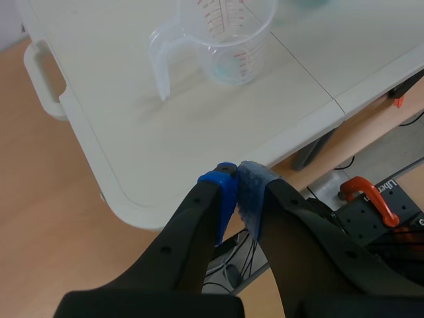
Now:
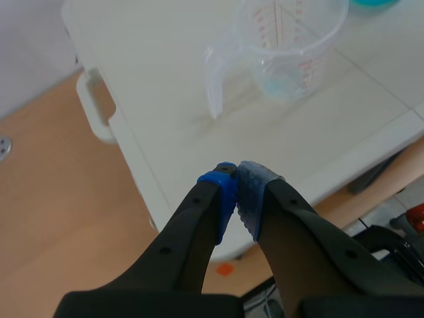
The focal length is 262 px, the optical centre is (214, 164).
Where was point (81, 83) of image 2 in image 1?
[29, 55]
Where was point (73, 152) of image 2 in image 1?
[25, 126]
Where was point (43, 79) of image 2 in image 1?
out of view
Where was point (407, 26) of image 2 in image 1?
[338, 22]
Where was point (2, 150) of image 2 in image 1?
out of view
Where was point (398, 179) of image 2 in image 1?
[334, 158]
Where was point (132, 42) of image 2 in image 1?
[82, 15]
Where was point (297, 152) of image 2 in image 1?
[236, 134]
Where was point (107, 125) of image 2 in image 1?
[58, 102]
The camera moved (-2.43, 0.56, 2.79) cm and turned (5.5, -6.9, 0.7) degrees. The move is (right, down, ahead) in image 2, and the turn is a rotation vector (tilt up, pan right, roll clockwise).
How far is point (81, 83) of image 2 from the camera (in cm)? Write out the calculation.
In image 1: (29, 55)
Lens distortion: small
Without the rotation = (29, 55) rotated by (-5.5, 6.9, -0.7) degrees = (77, 92)
Parallax in y = 92 − 83 = 9 px, too small to triangulate
Depth ≈ 39.7 cm
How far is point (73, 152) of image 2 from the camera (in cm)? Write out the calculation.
In image 1: (25, 126)
Lens distortion: small
Without the rotation = (25, 126) rotated by (-5.5, 6.9, -0.7) degrees = (70, 155)
Parallax in x = 70 − 73 = -3 px, too small to triangulate
Depth ≈ 62.9 cm
